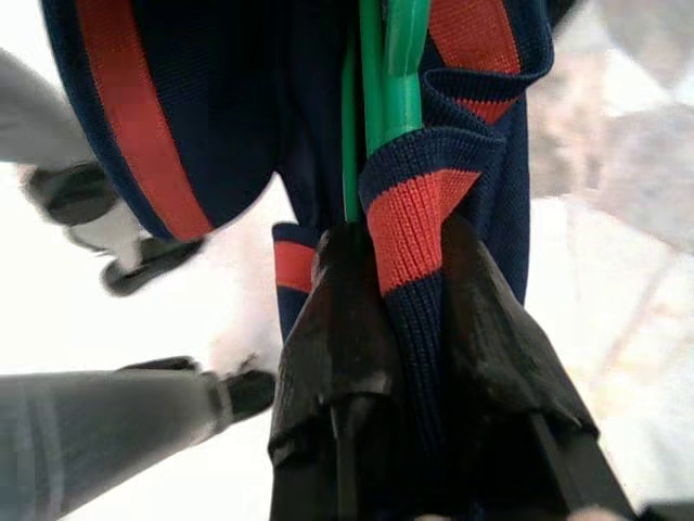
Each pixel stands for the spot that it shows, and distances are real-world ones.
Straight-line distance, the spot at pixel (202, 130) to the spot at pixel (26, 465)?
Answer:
18.5 cm
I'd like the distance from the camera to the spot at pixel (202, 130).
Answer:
11.3 cm
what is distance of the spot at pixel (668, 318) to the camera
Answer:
80.3 cm
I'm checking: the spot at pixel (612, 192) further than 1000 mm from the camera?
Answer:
No
